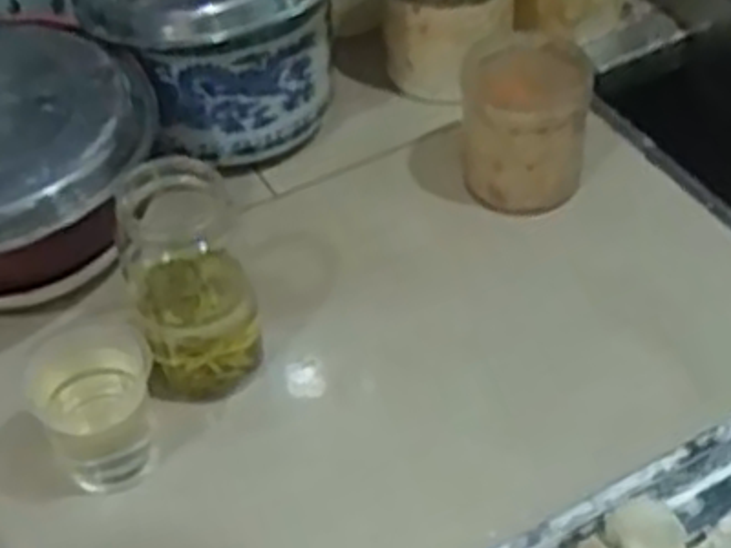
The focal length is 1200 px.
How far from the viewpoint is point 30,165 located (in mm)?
667

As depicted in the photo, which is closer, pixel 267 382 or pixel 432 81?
pixel 267 382

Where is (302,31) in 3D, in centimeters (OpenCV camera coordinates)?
(-4.0, -15.6, 78.6)

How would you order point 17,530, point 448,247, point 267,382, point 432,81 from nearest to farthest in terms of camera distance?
point 17,530
point 267,382
point 448,247
point 432,81

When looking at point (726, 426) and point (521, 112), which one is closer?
point (726, 426)

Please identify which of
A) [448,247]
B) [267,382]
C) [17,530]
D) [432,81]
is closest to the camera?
[17,530]

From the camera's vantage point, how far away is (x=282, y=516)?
668 mm

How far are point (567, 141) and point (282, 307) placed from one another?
8.26 inches

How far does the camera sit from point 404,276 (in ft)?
2.56

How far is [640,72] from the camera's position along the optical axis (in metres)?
0.94

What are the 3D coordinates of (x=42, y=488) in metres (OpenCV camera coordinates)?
(-0.178, 0.119, 0.663)

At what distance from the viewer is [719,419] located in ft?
2.17

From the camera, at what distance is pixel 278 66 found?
0.80 meters

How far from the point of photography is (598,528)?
2.024 ft

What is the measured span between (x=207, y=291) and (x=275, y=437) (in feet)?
0.31

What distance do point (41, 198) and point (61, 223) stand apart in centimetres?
1.7

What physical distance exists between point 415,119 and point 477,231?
0.405ft

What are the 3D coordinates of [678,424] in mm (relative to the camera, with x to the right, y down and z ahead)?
(178, 85, 668)

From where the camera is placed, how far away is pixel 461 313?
0.76 metres

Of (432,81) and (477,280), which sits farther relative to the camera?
(432,81)

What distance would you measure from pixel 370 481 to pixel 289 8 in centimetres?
28.7

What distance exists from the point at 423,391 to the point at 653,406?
0.446ft

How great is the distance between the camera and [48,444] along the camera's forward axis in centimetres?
67.1
